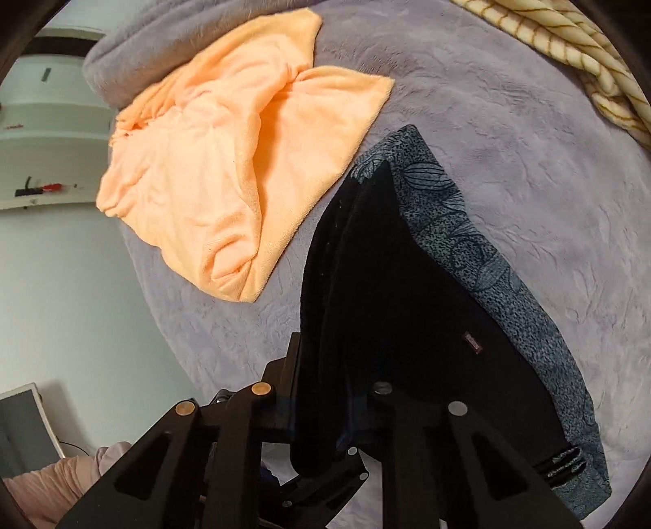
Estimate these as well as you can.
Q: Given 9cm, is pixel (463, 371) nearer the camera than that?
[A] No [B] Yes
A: [A]
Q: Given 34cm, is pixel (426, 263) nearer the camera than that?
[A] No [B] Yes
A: [B]
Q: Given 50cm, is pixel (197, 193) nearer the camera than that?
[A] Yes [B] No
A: [A]
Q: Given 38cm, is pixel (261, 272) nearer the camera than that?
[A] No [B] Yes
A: [B]
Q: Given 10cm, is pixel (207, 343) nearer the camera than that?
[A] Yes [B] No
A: [B]
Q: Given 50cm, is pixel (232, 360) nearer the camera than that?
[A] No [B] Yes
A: [B]
